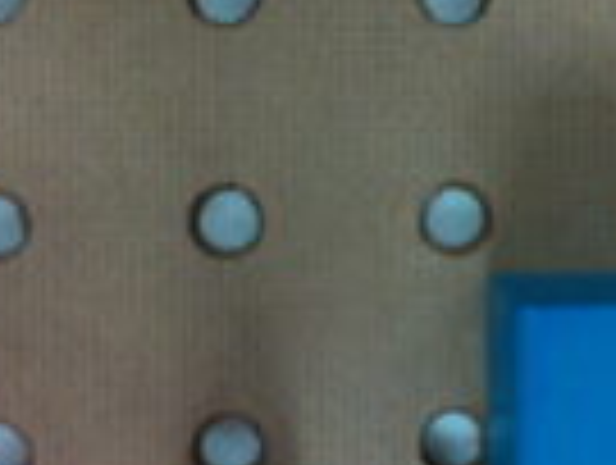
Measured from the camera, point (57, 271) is 15.1 centimeters away.
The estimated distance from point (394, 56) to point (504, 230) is 2.2 centimeters.
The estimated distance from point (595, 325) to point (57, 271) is 5.9 centimeters.
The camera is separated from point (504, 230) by 15.2 centimeters.
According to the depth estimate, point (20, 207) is 15.2 centimeters from the camera.
